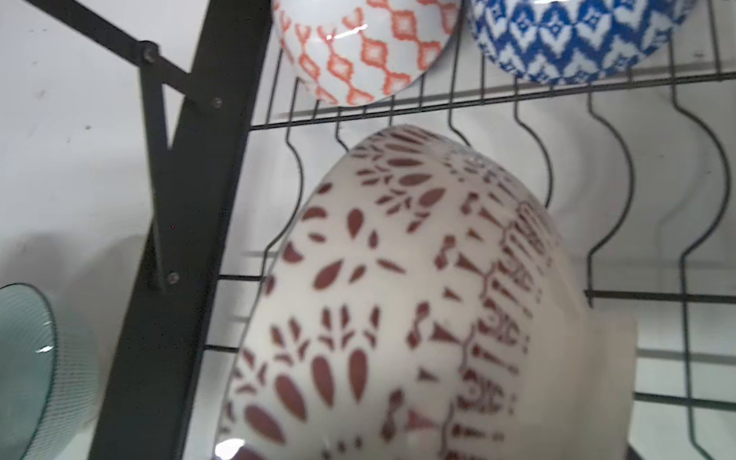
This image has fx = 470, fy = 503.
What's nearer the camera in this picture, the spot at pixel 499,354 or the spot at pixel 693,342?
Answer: spot at pixel 499,354
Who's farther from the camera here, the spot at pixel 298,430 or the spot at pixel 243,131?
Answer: spot at pixel 243,131
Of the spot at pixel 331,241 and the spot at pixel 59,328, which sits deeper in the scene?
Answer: spot at pixel 59,328
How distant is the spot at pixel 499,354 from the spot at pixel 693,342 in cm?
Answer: 14.1
